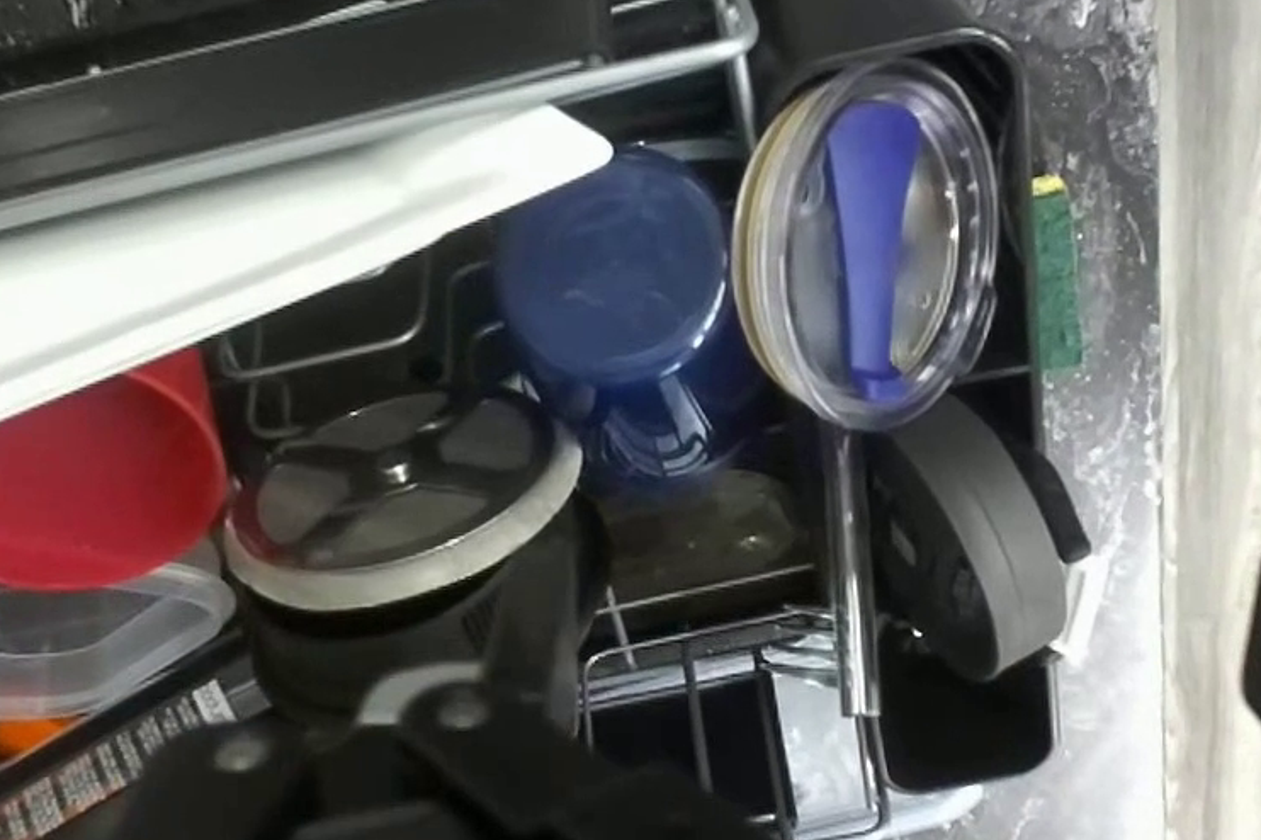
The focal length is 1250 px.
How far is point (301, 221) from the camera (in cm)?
27.4
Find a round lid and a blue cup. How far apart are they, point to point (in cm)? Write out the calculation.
Round lid: at (390, 504), depth ~ 32.0 cm
Blue cup: at (609, 261), depth ~ 29.6 cm
Difference across the image ~ 8.2 cm
Depth difference = 32.0 - 29.6 = 2.4 cm
Distance = sqrt(difference across the image**2 + depth difference**2) = sqrt(8.2**2 + 2.4**2) = 8.5 cm
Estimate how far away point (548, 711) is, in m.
0.128
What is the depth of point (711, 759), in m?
0.481
